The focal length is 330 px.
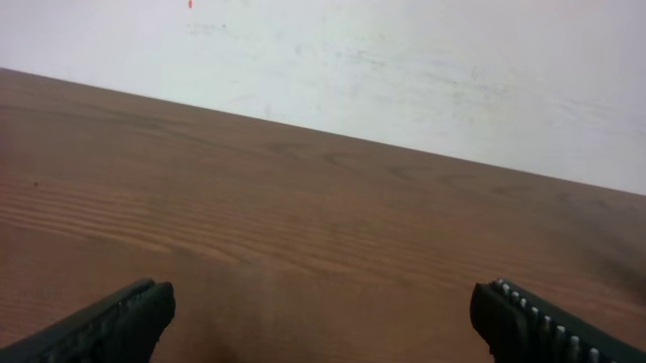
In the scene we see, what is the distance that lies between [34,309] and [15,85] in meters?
0.457

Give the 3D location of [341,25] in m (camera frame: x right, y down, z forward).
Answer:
(0.026, -0.253, 0.527)

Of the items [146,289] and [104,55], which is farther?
[104,55]

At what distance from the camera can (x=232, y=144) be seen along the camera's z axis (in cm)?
50.4

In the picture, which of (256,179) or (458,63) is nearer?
(256,179)

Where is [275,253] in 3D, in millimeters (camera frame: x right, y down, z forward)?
(-51, 73, 334)

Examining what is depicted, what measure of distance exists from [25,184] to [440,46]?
0.593m

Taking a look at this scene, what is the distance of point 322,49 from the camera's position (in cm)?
54.5

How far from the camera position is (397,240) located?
396 millimetres

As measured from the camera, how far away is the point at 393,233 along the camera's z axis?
0.406 meters

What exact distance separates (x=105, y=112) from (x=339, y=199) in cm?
38.6

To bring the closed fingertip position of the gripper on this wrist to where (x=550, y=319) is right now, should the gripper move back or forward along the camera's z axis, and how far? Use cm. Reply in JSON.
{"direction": "back", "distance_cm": 2.6}

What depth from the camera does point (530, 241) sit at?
0.457m

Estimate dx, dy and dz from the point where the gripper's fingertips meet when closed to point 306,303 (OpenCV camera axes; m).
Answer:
(-0.016, 0.074, 0.197)

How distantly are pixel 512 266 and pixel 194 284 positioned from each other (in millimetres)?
364

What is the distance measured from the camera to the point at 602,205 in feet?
2.041

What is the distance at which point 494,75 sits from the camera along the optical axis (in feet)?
1.877

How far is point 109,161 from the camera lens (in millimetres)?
400

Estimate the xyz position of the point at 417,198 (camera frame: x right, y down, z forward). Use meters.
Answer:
(0.137, 0.024, 0.491)

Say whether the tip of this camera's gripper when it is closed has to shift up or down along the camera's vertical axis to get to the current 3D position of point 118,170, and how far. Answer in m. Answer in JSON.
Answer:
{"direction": "up", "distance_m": 0.047}

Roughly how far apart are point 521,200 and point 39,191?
0.673 meters

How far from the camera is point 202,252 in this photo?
1.032 feet

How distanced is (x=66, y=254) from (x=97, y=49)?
0.411 metres

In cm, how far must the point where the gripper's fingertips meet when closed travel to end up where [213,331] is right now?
19.7

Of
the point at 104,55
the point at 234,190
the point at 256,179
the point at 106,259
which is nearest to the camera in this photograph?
the point at 106,259

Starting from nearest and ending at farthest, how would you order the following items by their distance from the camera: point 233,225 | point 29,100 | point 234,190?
point 233,225 < point 234,190 < point 29,100
